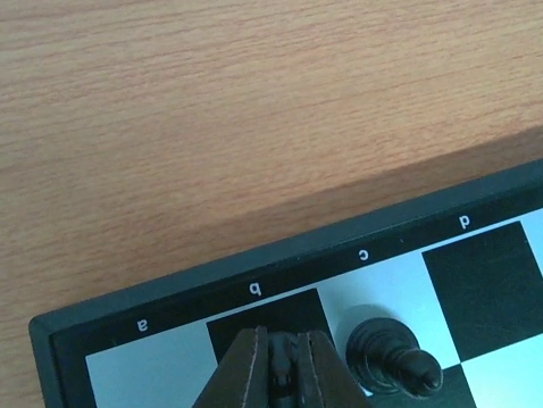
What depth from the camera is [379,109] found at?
0.150 meters

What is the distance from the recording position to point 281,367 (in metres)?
0.086

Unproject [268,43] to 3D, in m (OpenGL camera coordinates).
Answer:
(-0.001, 0.055, -0.152)

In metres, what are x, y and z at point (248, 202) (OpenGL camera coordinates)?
(-0.007, 0.000, -0.143)

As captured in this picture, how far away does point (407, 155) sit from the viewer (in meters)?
0.147

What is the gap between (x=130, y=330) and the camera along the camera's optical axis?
0.393 ft

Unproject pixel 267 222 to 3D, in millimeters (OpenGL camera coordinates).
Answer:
(-1, -6, -142)

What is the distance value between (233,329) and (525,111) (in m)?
0.122

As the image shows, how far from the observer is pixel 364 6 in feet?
0.512

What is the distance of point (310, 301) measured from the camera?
0.401 ft

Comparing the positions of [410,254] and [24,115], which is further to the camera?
[24,115]

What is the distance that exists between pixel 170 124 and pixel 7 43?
63 mm

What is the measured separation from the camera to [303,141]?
14.7 centimetres

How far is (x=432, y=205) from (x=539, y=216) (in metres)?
0.032

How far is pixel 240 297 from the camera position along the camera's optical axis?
12.2 centimetres

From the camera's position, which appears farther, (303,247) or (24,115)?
(24,115)

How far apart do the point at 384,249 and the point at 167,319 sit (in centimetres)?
6.3

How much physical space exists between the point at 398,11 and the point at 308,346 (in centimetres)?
12.5

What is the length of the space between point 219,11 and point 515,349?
0.141m

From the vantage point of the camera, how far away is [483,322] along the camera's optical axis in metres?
0.123

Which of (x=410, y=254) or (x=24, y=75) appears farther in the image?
(x=24, y=75)
